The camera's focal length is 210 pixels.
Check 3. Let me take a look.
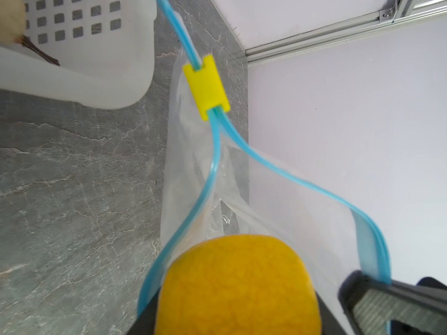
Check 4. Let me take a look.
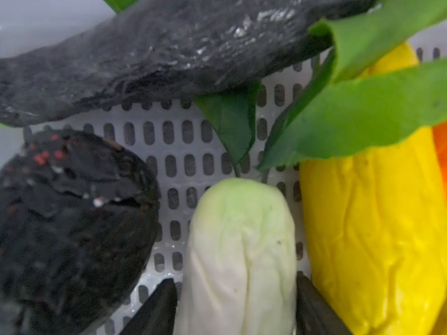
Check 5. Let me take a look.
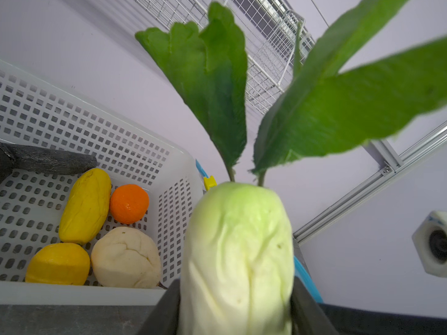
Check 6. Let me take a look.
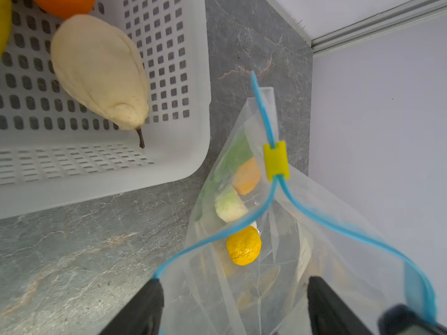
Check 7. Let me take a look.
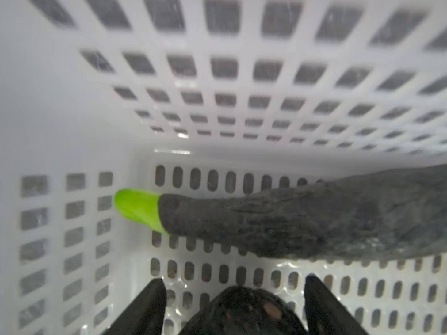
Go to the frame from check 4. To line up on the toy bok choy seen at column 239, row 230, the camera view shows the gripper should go up.
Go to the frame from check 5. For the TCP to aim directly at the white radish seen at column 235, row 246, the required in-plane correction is zero centimetres to the right and four centimetres up.
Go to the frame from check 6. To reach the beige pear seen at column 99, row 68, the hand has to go left.
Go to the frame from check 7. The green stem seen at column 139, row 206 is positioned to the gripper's left.
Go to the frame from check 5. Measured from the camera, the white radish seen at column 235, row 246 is seven centimetres away.
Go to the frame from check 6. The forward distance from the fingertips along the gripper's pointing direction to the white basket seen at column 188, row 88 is fourteen centimetres.
